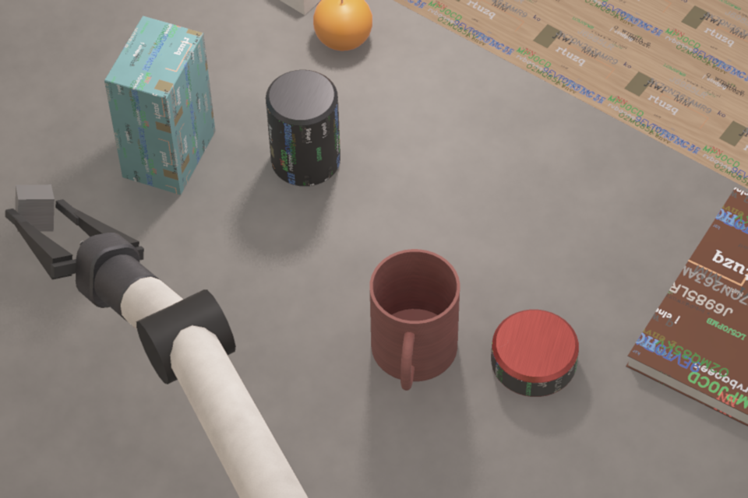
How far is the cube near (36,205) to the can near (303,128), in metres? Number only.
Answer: 0.33
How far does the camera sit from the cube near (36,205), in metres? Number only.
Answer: 1.83
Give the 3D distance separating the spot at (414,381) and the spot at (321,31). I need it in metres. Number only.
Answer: 0.44
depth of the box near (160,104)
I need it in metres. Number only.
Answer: 2.01
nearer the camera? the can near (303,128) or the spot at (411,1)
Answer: can near (303,128)
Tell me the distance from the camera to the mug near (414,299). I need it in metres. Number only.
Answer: 2.02
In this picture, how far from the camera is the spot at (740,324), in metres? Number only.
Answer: 2.00
